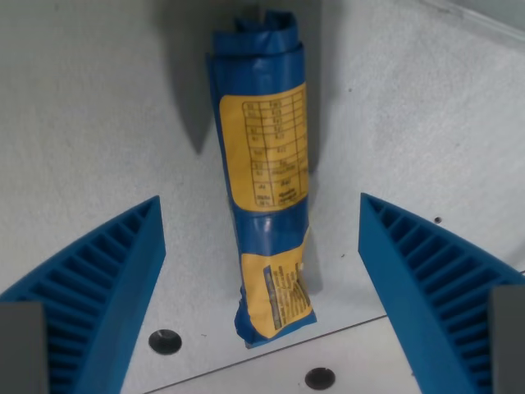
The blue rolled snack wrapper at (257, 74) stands 0.034 meters high.
